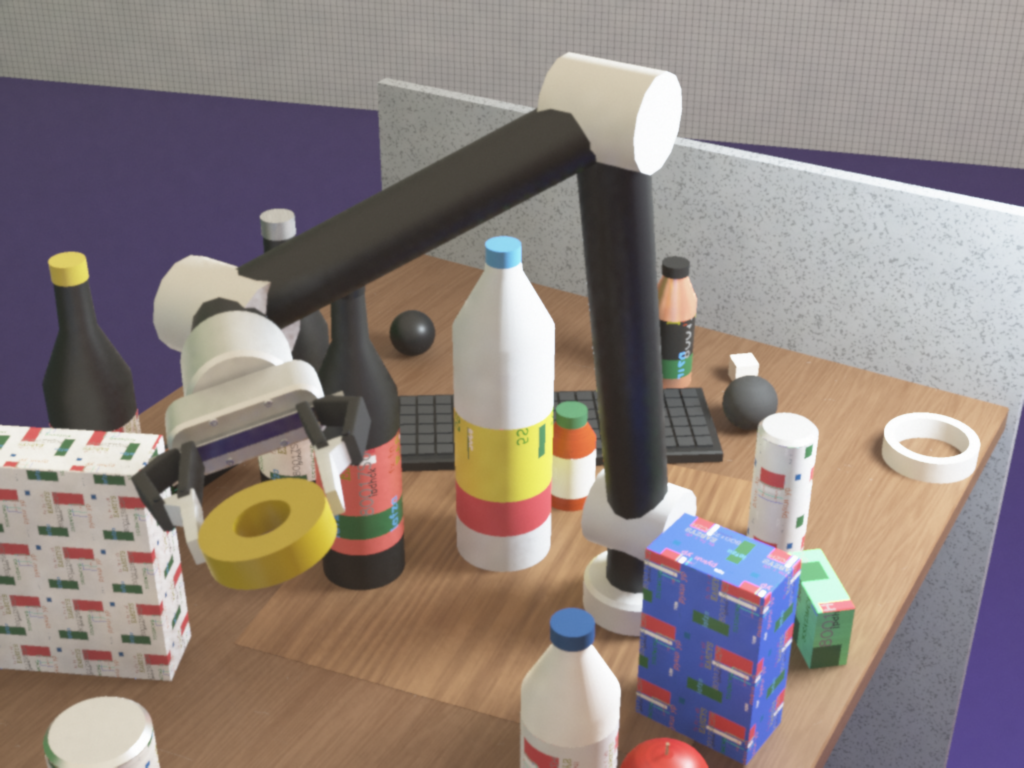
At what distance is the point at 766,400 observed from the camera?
1529 millimetres

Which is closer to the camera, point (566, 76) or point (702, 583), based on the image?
point (566, 76)

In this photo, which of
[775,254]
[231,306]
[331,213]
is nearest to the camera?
[231,306]

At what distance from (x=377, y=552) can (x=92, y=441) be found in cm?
28.0

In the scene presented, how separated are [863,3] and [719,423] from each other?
256.0cm

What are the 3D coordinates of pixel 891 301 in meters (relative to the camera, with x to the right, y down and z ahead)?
(0.416, -0.091, 1.617)

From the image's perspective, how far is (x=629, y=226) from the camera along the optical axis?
1.03 metres

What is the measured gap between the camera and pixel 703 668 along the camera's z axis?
112.9 cm

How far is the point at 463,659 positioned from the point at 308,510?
51.0 centimetres

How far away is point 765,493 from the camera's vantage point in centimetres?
133.3

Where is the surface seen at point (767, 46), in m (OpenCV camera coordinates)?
(0.682, -0.900, 3.931)

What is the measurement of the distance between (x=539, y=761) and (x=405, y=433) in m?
0.56

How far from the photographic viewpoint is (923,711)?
1.85 m

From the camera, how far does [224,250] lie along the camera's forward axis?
3490 millimetres

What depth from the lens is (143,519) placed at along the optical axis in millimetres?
1143

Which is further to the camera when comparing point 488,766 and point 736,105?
point 736,105

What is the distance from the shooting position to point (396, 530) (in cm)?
131.9

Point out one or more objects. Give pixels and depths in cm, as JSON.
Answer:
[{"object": "can", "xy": [782, 481], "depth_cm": 131.8}]
